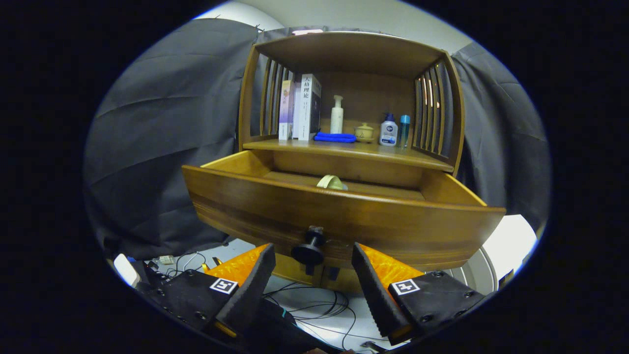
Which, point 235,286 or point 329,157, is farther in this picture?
point 329,157

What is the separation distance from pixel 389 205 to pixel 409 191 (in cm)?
34.0

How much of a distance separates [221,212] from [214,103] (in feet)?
2.799

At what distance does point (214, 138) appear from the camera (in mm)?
744

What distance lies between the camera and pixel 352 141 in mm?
492

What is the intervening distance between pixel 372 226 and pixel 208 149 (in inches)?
36.71

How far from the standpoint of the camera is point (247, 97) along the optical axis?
1.100 feet

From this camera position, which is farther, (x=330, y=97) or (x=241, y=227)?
(x=330, y=97)

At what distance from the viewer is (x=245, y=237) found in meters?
0.230

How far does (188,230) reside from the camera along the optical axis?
2.322 feet

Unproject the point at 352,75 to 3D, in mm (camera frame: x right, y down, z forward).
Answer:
(141, -522, 520)

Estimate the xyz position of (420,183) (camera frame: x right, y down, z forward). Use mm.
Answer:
(301, 0, 409)

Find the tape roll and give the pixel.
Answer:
(331, 183)

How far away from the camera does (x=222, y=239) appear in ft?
3.084

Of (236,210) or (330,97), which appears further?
(330,97)

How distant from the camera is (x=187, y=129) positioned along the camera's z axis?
0.595m

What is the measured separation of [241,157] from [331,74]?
0.554 metres

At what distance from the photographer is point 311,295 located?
54.0 cm
